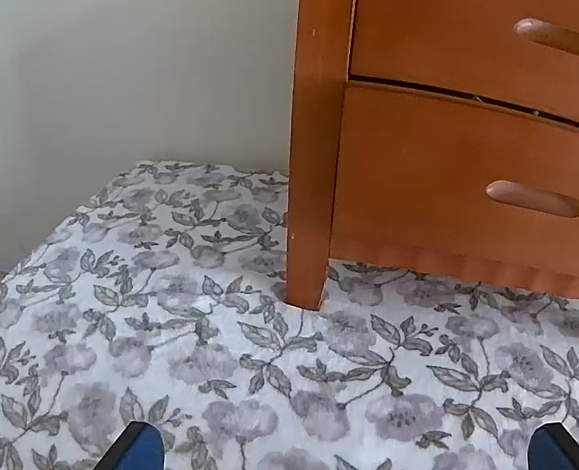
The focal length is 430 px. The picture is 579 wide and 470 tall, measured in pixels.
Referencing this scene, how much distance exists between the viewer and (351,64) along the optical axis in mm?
360

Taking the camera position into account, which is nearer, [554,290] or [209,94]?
[554,290]

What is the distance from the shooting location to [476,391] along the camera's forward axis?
15.50 inches

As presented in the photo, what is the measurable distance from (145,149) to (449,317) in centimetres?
70.6

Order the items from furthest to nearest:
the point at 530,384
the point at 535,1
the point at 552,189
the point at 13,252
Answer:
the point at 13,252 > the point at 530,384 > the point at 552,189 > the point at 535,1

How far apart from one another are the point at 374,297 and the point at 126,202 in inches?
18.24

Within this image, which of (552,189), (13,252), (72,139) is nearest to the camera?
(552,189)

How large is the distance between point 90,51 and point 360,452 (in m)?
0.896

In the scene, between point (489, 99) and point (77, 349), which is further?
point (77, 349)

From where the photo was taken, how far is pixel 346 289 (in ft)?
1.746

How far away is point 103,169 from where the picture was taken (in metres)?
0.945

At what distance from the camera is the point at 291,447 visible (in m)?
0.345

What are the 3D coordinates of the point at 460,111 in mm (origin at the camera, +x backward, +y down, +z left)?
(-333, -109, -139)

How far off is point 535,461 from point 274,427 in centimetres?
30.9

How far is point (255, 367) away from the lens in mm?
424

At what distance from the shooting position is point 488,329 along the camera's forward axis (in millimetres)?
470

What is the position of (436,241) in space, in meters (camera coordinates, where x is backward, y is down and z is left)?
(-0.405, 0.004, -0.142)

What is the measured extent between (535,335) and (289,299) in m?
0.309

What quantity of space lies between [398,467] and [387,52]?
36.2 centimetres

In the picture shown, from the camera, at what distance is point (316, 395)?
394mm

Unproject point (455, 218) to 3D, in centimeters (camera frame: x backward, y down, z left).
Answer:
(-38.6, -1.8, -15.5)

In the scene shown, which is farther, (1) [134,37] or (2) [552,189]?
(1) [134,37]

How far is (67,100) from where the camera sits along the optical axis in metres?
0.871
